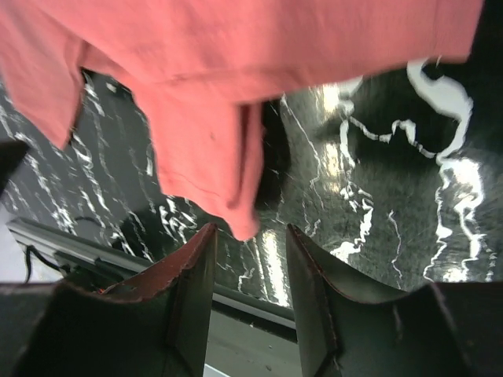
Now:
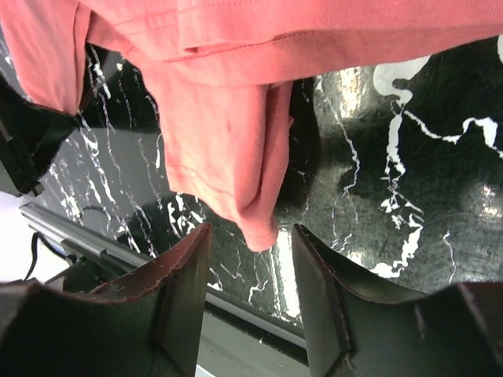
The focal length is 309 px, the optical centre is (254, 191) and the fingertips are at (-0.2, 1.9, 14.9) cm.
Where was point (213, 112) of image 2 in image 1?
[198, 125]
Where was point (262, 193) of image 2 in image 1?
[244, 191]
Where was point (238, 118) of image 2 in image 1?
[219, 130]
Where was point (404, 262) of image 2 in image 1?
[362, 239]
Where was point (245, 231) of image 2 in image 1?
[231, 225]
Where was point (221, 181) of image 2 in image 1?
[208, 183]
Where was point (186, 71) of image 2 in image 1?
[173, 92]
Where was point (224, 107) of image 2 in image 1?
[207, 121]
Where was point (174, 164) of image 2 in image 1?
[165, 171]
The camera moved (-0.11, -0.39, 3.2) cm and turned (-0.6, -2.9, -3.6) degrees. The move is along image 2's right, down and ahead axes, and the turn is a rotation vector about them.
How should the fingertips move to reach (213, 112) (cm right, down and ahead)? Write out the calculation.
Same point in image 1: (198, 125)
Lens distortion: small
Without the rotation = (198, 125) rotated by (0.6, 2.9, 3.6) degrees = (218, 119)
Disparity in y = 119 - 112 = 7 px, too small to triangulate
Depth by eye ≈ 17.4 cm
Right of the camera = (x - centre x) · depth / focal length = (213 - 254) · 17.4 / 309 = -2.3 cm
Down from the camera = (y - centre y) · depth / focal length = (112 - 191) · 17.4 / 309 = -4.4 cm
From the fingertips = (right, down, depth) - fingertips = (-2.3, -4.4, 17.4) - (-0.2, 1.9, 14.9) = (-2.1, -6.3, 2.5) cm
Between the fingers? no
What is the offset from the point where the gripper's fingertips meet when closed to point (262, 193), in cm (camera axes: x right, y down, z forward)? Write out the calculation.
Same point in image 1: (244, 191)
Lens distortion: small
Without the rotation = (244, 191) rotated by (0.6, 2.9, 3.6) degrees = (260, 188)
Disparity in y = 188 - 193 = -5 px, too small to triangulate
Depth by eye ≈ 14.7 cm
Right of the camera = (x - centre x) · depth / focal length = (262 - 254) · 14.7 / 309 = 0.4 cm
Down from the camera = (y - centre y) · depth / focal length = (193 - 191) · 14.7 / 309 = 0.1 cm
From the fingertips = (right, down, depth) - fingertips = (0.4, 0.1, 14.7) - (-0.2, 1.9, 14.9) = (0.6, -1.8, -0.2) cm
Between the fingers? maybe
